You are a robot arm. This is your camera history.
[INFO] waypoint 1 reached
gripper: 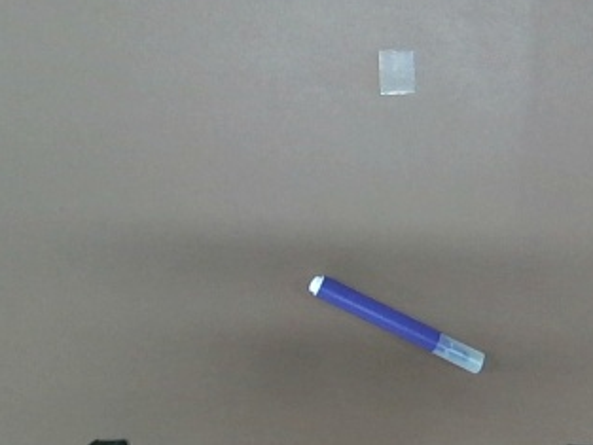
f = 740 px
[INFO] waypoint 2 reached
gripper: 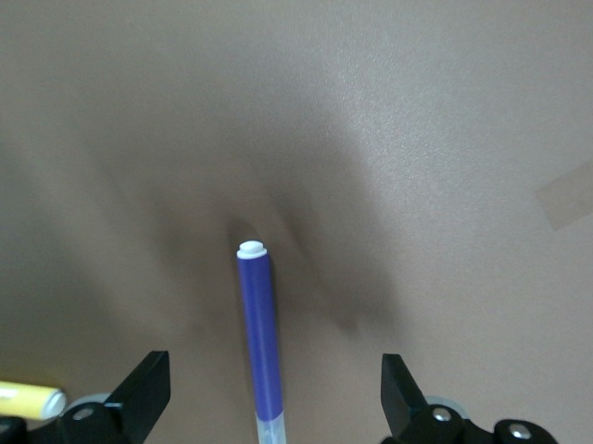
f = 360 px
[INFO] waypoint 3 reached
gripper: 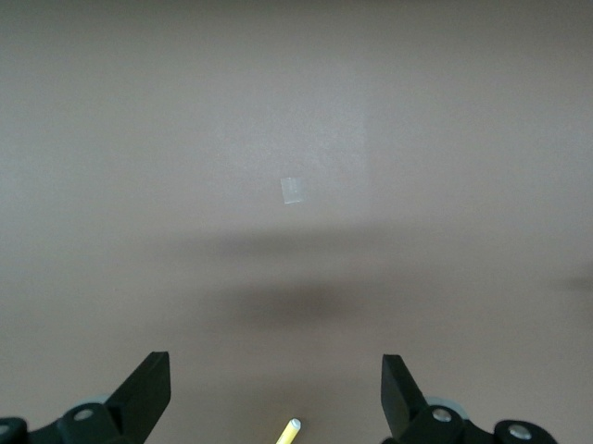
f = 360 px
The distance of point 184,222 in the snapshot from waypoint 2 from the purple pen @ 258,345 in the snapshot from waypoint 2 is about 7.6 cm.
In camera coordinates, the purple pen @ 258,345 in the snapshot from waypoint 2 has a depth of 18.9 cm.
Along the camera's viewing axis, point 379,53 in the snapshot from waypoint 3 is 41.1 cm out.
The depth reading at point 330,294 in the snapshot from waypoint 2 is 18.8 cm.
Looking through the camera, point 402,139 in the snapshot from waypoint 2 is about 16.8 cm away.
